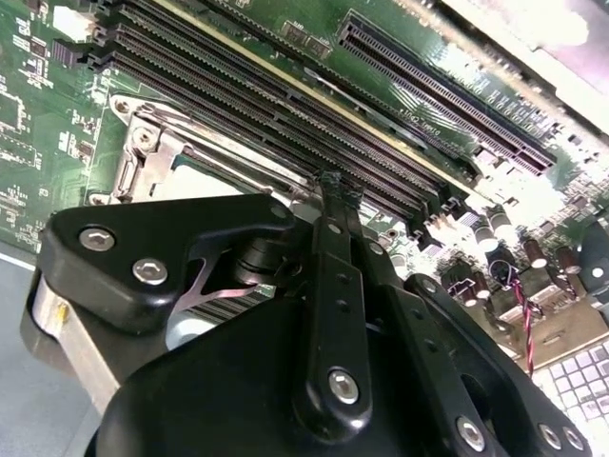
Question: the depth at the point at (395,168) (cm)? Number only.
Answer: 15.2

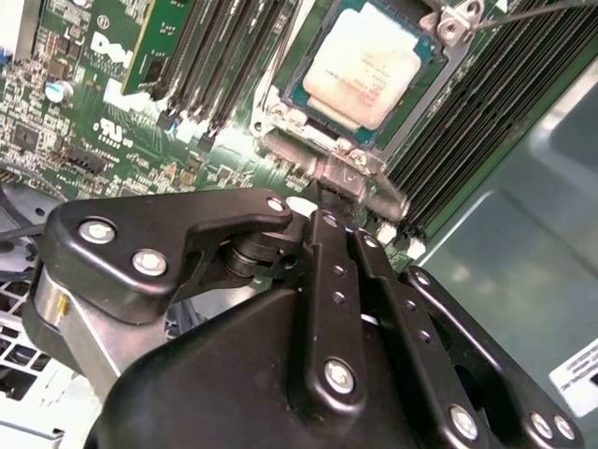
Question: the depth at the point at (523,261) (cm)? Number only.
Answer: 15.8

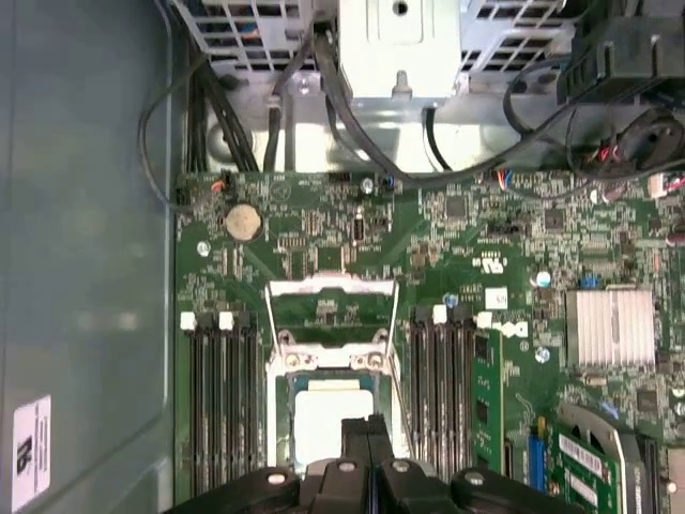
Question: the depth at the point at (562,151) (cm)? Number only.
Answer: 25.0

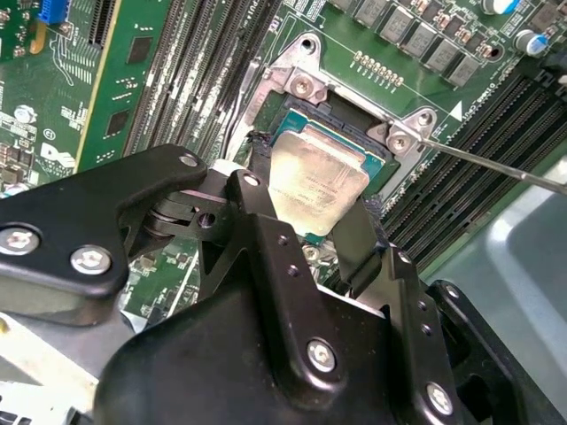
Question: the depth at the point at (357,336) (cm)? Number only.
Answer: 8.0

